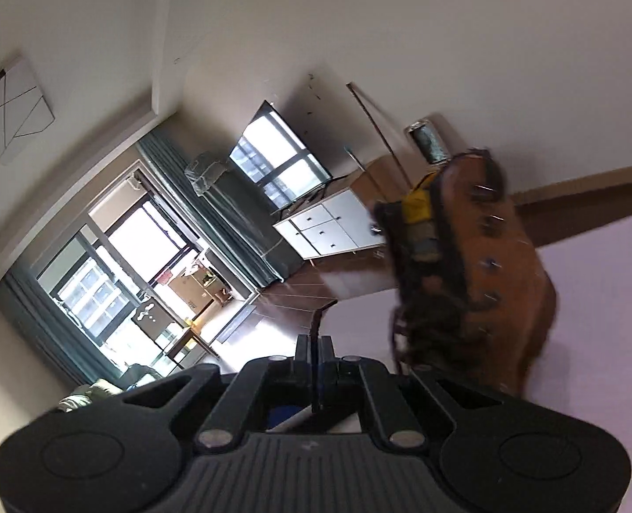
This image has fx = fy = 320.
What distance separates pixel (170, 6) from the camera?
Somewhere near 159.4 cm.
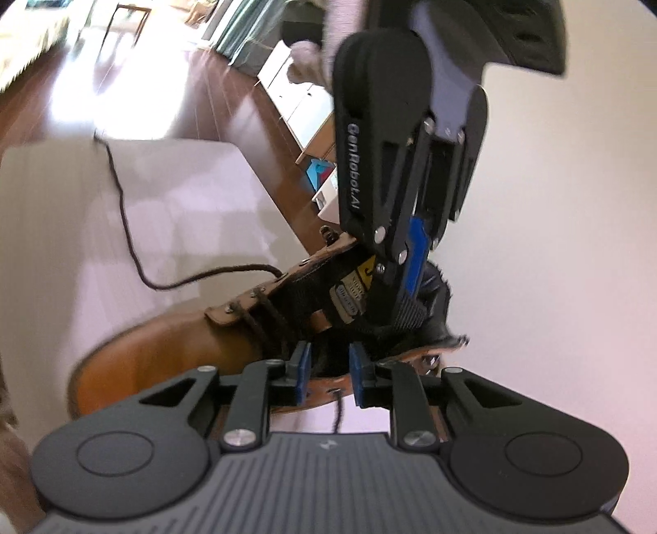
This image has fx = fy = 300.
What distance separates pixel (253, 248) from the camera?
Somewhere near 41.4 cm.
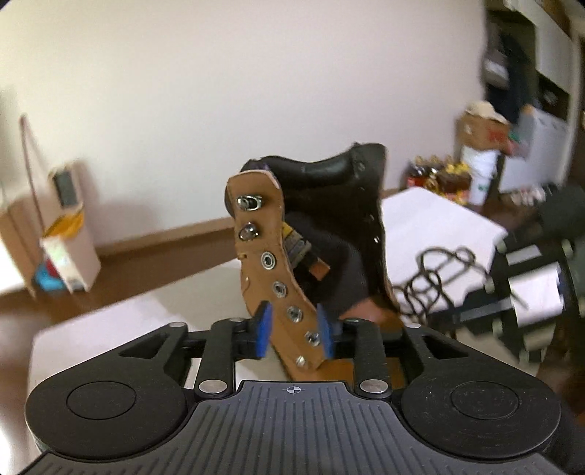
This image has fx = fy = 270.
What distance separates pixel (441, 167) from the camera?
Somewhere near 172.3 cm.
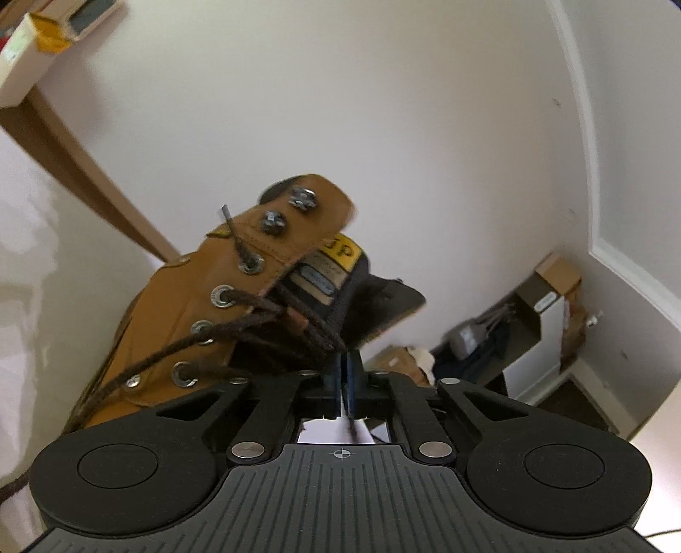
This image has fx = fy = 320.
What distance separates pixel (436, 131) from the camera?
Somewhere near 155.2 cm.
